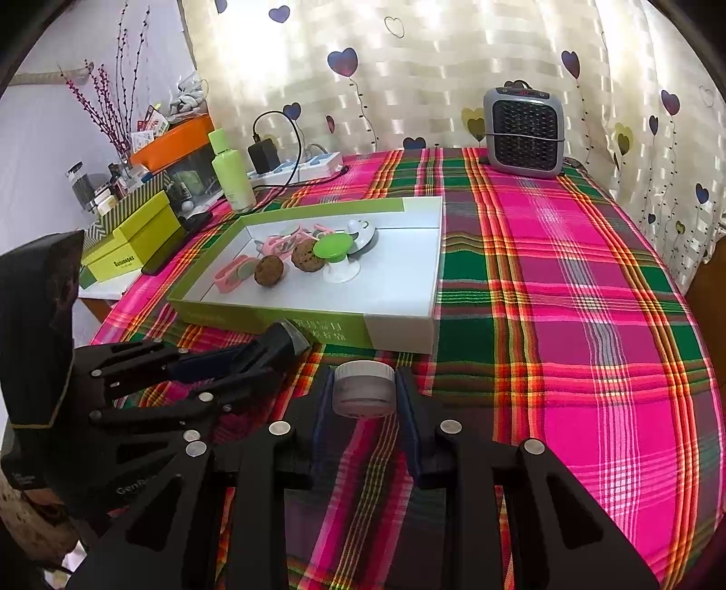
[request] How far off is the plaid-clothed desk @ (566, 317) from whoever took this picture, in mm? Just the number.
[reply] 158
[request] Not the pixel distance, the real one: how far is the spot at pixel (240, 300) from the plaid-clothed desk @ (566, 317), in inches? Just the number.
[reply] 10.9
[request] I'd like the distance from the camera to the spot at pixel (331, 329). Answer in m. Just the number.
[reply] 0.176
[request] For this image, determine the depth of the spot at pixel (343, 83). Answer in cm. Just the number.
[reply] 43.2
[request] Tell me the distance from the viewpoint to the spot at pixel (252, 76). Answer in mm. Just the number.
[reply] 452
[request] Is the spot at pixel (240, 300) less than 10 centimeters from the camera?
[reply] no
